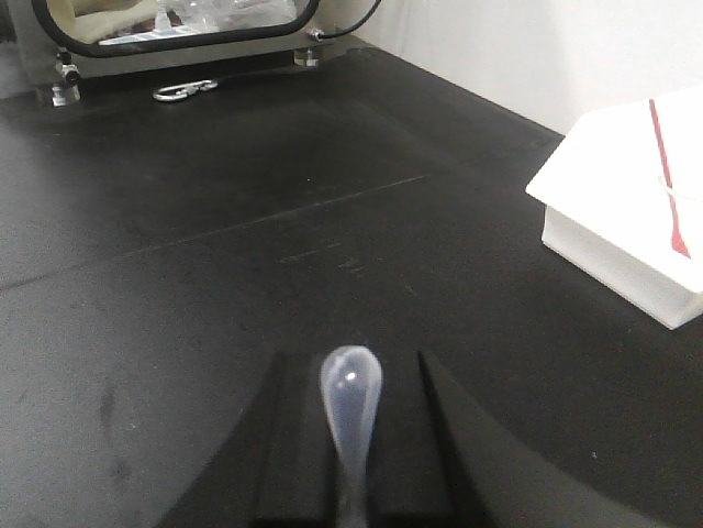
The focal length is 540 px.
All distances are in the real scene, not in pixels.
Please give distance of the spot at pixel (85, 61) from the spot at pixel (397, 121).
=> 16 in
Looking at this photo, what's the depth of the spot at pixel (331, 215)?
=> 20 in
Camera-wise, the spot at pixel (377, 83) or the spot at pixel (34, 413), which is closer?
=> The spot at pixel (34, 413)
